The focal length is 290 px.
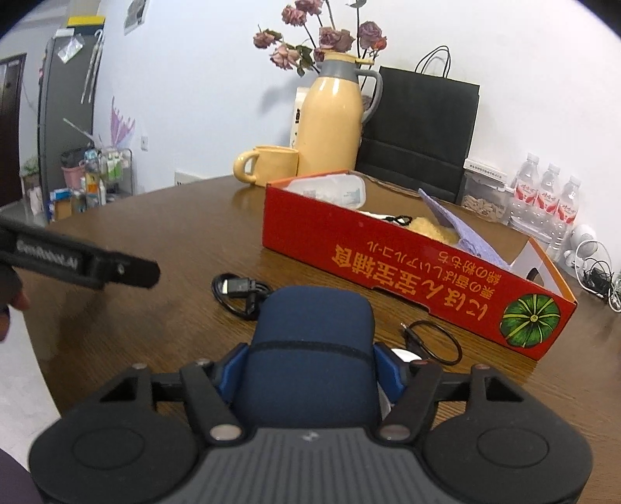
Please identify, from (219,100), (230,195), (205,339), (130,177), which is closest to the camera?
(205,339)

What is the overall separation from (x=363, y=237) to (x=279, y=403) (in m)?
0.19

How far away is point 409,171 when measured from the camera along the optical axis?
1.980 feet

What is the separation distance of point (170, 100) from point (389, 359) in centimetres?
154.2

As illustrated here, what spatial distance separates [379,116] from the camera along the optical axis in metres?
0.60

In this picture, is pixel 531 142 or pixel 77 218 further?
pixel 531 142

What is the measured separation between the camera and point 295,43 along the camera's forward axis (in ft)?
2.32

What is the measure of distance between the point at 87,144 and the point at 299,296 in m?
2.82

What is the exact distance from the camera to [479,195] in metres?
0.53

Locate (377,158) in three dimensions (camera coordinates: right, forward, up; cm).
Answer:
(15.9, 63.6, 29.2)

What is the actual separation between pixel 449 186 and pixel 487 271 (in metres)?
0.44

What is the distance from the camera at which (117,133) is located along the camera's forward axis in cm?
149.6

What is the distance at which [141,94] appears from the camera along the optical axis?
1.22 meters

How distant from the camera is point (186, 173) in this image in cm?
121.0

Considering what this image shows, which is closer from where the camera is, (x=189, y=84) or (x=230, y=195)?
(x=230, y=195)

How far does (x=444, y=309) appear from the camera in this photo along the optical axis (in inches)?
9.56

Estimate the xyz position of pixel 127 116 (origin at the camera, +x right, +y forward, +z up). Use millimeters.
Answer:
(-1194, 1362, 1061)

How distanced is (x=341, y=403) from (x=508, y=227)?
41.7 centimetres

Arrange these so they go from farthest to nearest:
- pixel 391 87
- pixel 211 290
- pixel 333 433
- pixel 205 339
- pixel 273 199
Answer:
pixel 391 87 → pixel 273 199 → pixel 211 290 → pixel 205 339 → pixel 333 433

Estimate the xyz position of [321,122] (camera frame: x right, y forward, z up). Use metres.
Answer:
(0.021, 0.523, 0.320)

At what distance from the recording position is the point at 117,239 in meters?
0.29

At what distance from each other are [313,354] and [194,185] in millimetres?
514

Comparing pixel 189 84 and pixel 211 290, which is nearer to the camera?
pixel 211 290
